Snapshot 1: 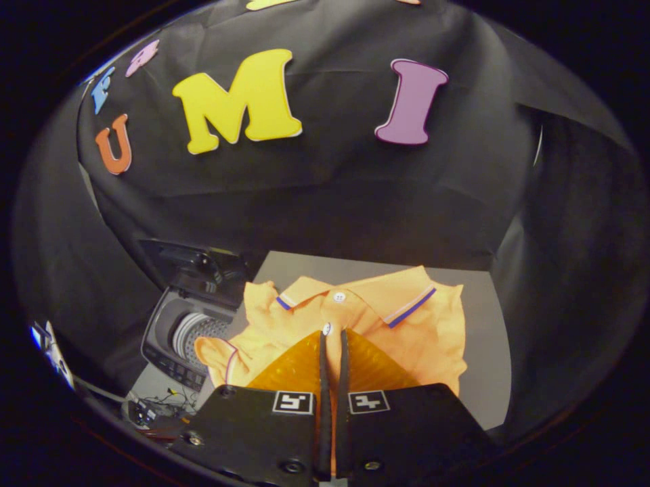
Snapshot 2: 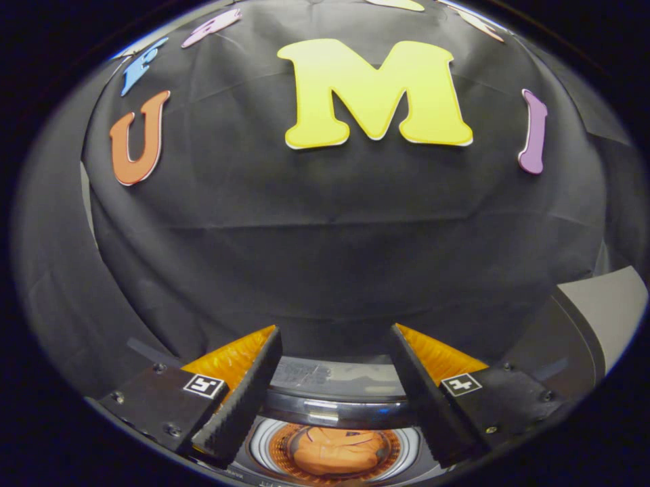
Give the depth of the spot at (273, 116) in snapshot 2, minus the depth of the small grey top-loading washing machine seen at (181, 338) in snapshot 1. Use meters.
-0.205 m

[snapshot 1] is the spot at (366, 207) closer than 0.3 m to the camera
no

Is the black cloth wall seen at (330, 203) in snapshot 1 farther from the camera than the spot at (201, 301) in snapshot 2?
yes

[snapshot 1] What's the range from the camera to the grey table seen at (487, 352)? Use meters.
0.209 m

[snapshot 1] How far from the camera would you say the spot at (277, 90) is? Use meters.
0.412 m

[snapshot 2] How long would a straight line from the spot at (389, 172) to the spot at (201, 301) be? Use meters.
0.530 m

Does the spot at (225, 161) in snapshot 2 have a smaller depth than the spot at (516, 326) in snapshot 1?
yes

